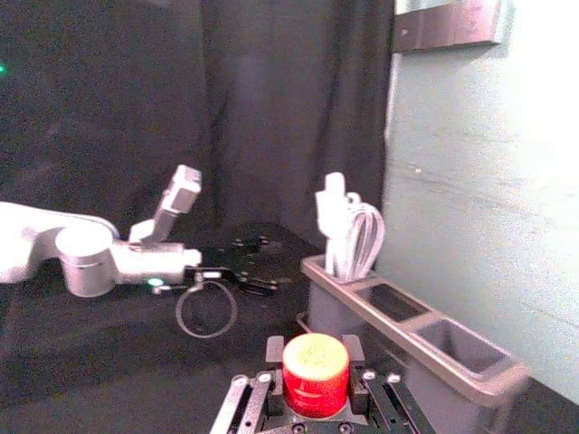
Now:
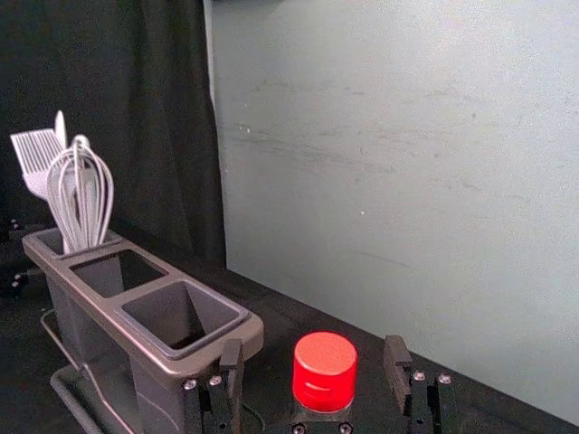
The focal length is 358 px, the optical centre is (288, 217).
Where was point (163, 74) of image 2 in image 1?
[348, 116]
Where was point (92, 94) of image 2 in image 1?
[291, 132]
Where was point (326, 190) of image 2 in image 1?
[495, 237]
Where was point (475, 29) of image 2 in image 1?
out of view
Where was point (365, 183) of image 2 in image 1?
[543, 237]
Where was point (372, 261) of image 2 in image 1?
[540, 316]
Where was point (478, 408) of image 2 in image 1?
out of view
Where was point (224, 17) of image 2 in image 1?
[413, 68]
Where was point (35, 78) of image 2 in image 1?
[256, 119]
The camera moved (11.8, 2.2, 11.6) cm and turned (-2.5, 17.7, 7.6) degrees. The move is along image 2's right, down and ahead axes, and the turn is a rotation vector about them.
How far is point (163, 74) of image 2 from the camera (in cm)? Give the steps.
In image 1: (348, 116)
Lens distortion: small
With the camera's turn undone = (348, 116) rotated by (2.5, -17.7, -7.6) degrees = (222, 99)
Disparity in x = 222 - 163 = 59 px
Pixels from centre = 222 - 288 = -66 px
Depth = (focal length * move right - pixels from centre * move ahead) / disparity = (358 * 11.8 - (-66) * 11.6) / 59 = (4224.4 - (-765.6)) / 59 = 4990 / 59 = 84.6 cm
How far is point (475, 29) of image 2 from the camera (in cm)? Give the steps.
In image 1: out of view, so can't triangulate
Depth: about 53.3 cm
